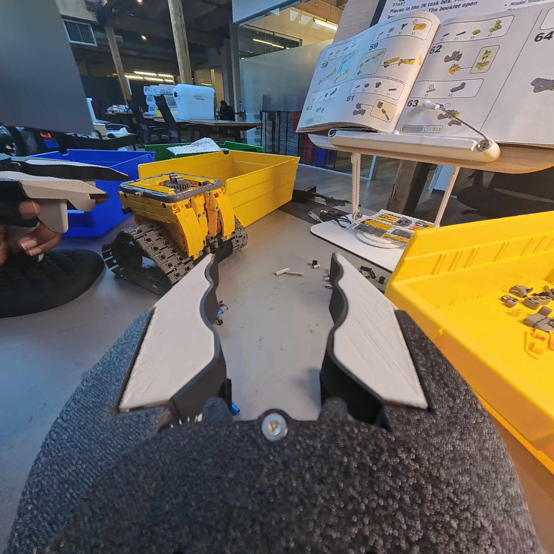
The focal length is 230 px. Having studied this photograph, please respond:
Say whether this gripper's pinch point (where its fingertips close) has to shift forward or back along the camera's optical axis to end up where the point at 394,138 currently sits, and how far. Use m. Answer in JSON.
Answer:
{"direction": "forward", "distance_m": 0.143}

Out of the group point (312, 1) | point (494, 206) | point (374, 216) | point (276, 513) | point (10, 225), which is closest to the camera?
point (276, 513)

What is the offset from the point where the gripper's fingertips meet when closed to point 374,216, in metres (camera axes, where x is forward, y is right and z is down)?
(0.367, 0.218, -0.120)

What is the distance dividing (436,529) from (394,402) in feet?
0.079

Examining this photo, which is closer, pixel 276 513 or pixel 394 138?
pixel 276 513

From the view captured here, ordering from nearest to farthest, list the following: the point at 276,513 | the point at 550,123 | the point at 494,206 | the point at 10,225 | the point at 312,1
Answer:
the point at 276,513, the point at 550,123, the point at 10,225, the point at 494,206, the point at 312,1

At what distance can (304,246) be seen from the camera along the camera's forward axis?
1.330 feet

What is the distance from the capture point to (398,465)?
1.81 inches

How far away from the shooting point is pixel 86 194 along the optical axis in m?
0.237

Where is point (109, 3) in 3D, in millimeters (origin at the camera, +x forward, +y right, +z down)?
(4887, -3516, -5761)

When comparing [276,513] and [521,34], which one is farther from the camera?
[521,34]

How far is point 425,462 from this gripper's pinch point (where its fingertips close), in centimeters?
12.2

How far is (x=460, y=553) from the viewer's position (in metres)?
0.037

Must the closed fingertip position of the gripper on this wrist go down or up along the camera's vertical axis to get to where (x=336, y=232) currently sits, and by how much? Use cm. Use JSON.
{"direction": "up", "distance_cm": 6.9}

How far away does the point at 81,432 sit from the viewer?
0.178 ft

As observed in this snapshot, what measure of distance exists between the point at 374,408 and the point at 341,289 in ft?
0.163

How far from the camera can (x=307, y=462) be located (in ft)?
0.152

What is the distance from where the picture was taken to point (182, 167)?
1.706 feet

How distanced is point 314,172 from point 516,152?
4.586 metres

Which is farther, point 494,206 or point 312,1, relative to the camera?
point 312,1

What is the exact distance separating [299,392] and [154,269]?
246 millimetres

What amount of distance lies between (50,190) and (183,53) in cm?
567.9

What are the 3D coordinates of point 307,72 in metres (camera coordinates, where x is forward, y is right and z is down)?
(4.098, 0.537, -3.610)

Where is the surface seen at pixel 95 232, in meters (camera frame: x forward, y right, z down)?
(0.399, -0.311, -0.077)

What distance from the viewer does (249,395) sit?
18.8cm

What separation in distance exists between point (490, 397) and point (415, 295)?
8.9 cm

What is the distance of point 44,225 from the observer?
0.901 ft
